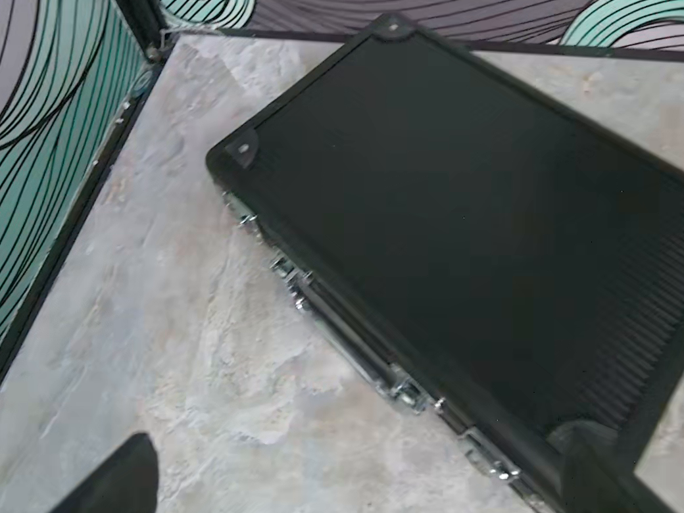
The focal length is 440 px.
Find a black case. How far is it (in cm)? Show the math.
Position in the image: (487, 237)
Edge pixels: (231, 133), (679, 382)
Size in the image = sqrt((679 - 231)^2 + (382 - 133)^2) = 513 px
True size ≈ 29.9 cm
Distance from the camera = focal length * true size / size in the image = 440 * 29.9 / 513 = 25.6 cm
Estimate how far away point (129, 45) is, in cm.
48.1
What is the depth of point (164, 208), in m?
0.367
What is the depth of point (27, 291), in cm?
38.2
